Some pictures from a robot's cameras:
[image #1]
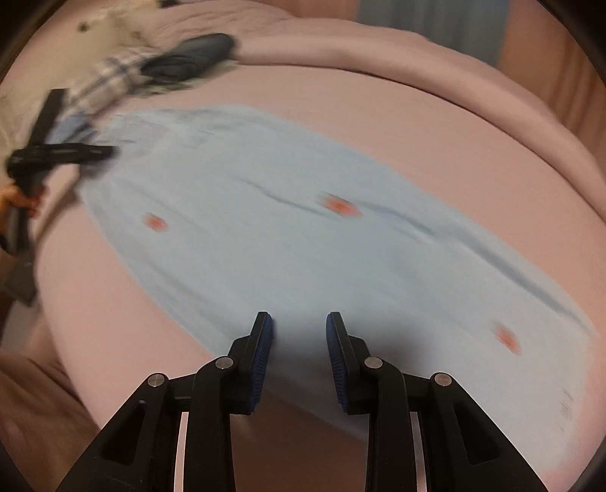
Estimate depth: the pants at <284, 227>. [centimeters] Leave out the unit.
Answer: 14.7
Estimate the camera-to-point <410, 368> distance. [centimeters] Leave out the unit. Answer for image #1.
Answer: 10.2
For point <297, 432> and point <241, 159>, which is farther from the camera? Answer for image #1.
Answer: point <241, 159>
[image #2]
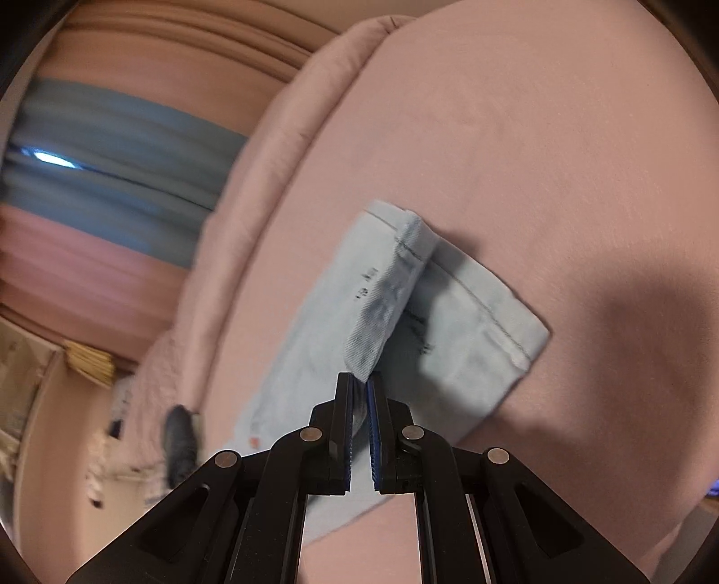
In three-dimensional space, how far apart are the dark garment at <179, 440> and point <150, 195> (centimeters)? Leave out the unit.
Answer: 113.5
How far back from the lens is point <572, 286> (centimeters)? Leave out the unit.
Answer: 8.0
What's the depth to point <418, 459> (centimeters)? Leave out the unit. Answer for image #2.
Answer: 5.9
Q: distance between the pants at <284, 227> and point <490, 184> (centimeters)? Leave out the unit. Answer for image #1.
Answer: 21.8
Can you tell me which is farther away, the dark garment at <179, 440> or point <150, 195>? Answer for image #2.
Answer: point <150, 195>
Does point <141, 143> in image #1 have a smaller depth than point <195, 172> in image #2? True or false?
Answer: True
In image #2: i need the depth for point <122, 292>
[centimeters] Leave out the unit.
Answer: 112.6
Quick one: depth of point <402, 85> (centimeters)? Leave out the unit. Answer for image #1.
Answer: 33.7
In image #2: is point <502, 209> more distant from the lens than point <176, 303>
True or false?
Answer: False
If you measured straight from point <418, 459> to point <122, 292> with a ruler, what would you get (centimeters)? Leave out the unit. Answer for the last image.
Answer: 172.5
